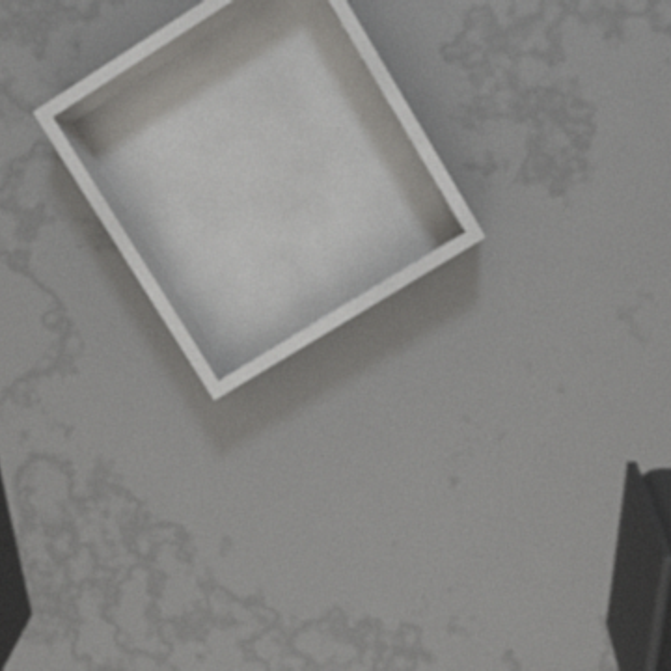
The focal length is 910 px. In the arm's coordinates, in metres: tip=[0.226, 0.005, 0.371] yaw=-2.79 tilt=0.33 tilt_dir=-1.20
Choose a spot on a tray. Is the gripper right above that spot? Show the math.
Tray: pixel (258, 178)
Where the gripper would land: (387, 311)
Offset right in the picture ≈ -0.052 m
Offset up in the picture ≈ 0.053 m
Picture right, in the arm's axes = (cos(yaw), sin(yaw)) = (cos(-2.79), sin(-2.79)) = (-0.939, -0.344)
Picture up, in the arm's axes = (-sin(yaw), cos(yaw)) = (0.344, -0.939)
Move = offset right × picture right + offset up × picture up = -0.052 × (-0.939, -0.344) + 0.053 × (0.344, -0.939) = (0.067, -0.032) m
New position = tip + move = (0.226, 0.005) + (0.067, -0.032) = (0.293, -0.027) m
Distance to move = √(0.067² + (-0.032)²) = 0.074 m
Lined up (within 0.02 m)? 0.074 ≥ 0.02, so no
